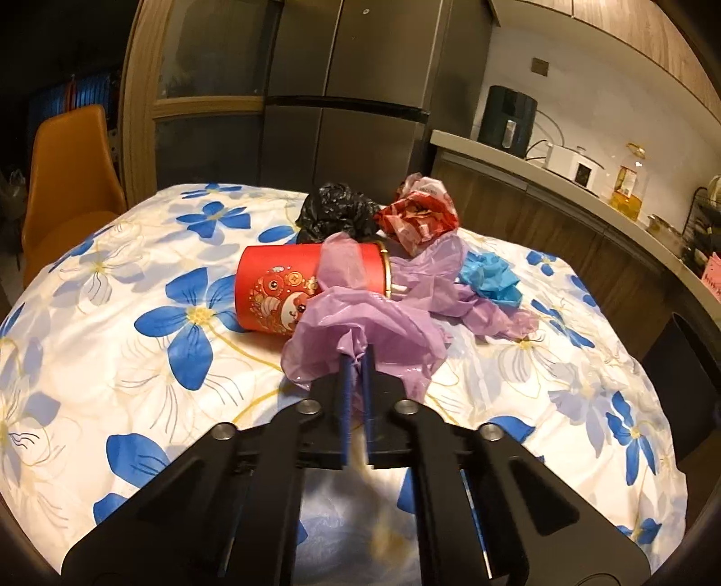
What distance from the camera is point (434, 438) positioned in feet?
0.202

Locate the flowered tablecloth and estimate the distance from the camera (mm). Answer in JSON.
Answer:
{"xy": [135, 361], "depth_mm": 120}

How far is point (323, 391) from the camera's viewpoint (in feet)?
0.288

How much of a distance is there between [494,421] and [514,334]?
0.289ft

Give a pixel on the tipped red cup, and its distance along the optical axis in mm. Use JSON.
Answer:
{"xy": [280, 293], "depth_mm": 138}

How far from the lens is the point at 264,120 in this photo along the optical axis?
0.982m

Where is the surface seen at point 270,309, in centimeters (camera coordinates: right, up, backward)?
(-4.6, -1.2, -14.0)

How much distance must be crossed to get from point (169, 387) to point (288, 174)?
1.046 metres

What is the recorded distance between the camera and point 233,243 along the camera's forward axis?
0.250 meters

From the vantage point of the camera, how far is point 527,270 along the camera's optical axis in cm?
37.6

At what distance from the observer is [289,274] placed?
0.459ft

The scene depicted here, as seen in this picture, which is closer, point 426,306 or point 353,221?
point 426,306

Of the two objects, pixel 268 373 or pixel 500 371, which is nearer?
pixel 268 373

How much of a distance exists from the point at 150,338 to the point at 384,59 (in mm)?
885

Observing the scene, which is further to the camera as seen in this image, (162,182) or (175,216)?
(162,182)

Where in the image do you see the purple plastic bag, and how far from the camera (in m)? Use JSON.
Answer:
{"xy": [361, 325], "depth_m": 0.112}

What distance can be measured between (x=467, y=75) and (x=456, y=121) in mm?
216

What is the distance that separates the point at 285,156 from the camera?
98.7 cm

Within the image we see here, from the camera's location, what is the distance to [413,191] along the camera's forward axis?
273 mm

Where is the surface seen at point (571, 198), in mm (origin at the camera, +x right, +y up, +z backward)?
(627, 261, -594)
